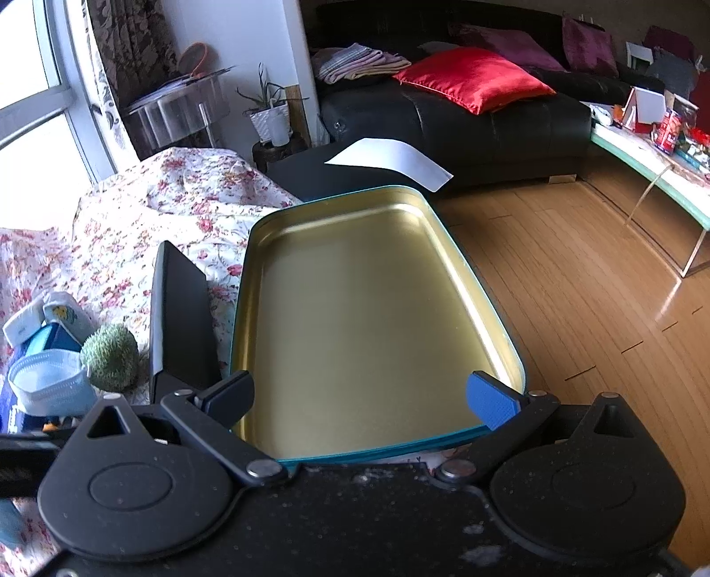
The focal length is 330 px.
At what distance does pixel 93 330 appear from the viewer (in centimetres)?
27.3

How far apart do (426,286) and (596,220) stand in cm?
97.6

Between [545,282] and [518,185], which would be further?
[518,185]

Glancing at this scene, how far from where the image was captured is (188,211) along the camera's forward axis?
438mm

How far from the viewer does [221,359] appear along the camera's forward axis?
0.245 m

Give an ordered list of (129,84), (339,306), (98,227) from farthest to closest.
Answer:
(129,84), (98,227), (339,306)

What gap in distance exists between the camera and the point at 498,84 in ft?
2.597

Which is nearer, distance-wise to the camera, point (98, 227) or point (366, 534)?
point (366, 534)

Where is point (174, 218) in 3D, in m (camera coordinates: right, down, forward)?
(-0.261, -0.105, 0.400)

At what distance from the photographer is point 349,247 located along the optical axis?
1.150ft

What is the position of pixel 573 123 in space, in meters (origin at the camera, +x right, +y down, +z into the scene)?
(0.743, -0.598, 0.875)

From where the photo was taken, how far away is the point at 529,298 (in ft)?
2.368

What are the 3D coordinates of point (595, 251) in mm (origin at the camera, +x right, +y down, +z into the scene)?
(690, -125, 798)

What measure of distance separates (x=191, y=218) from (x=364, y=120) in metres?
0.622

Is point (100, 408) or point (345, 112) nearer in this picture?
point (100, 408)

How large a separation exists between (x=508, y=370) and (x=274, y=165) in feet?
2.369

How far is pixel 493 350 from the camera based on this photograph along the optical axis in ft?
0.768

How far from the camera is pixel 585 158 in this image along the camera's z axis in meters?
1.004

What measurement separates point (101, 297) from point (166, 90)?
2.257ft

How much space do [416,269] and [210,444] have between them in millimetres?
270

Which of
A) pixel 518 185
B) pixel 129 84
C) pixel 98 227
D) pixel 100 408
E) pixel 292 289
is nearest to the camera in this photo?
pixel 100 408

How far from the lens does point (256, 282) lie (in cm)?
32.1

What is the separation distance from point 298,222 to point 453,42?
203.5 centimetres
